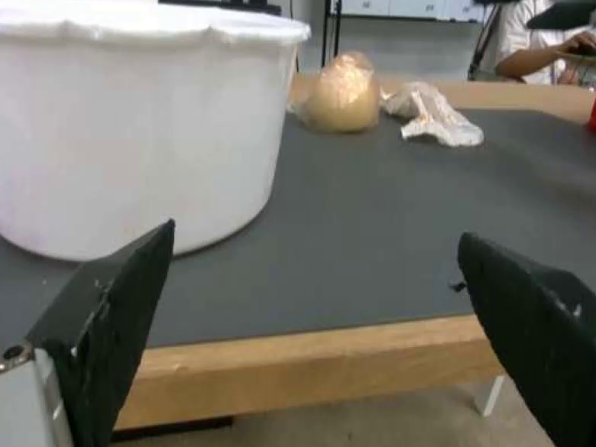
1. Could you work out the distance between point (176,31) and point (375,21) in centimeters? Round it. Tell me briefly.
roughly 321cm
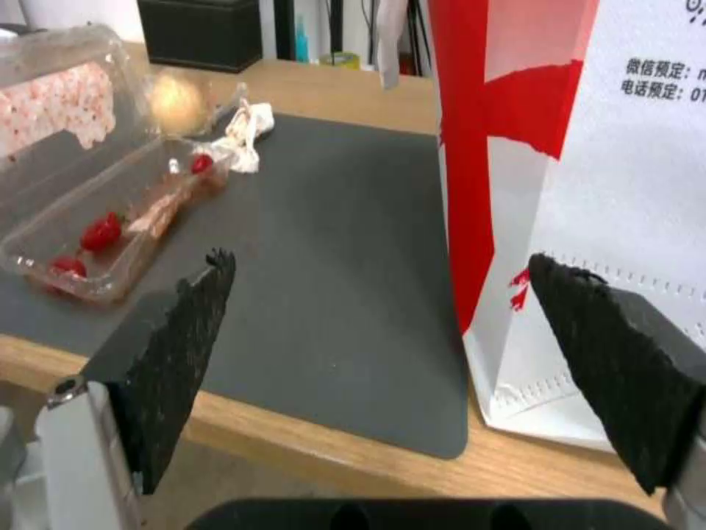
2. Could you work out the distance between point (485,401) and point (682,324) in centimeters? Round it. Tell me briefly.
roughly 10cm
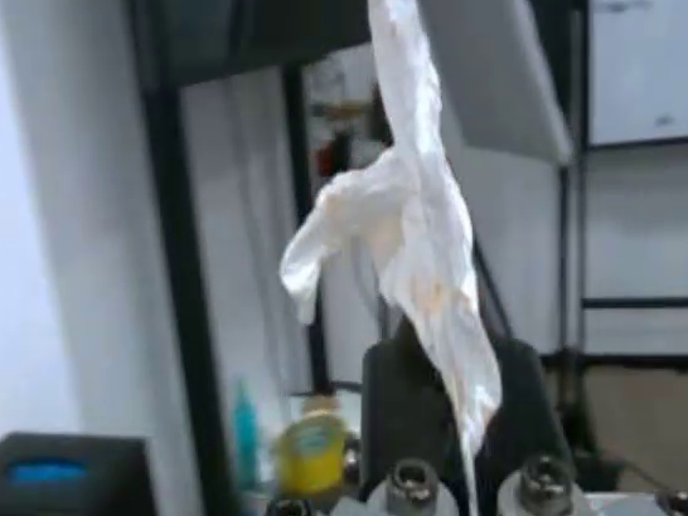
3. Could you work out the distance between point (597,254) and point (209,420) in centimeters? Round it. Tell me briefly.
roughly 235cm
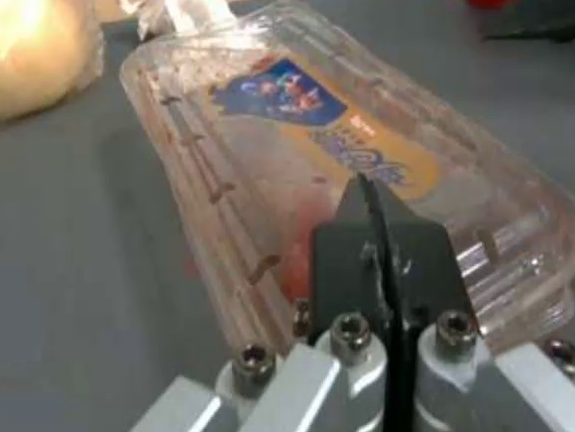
4. Could you work out the distance between point (127,132) and point (228,188) in centimeters? Round it. Tell me briefly.
roughly 11cm
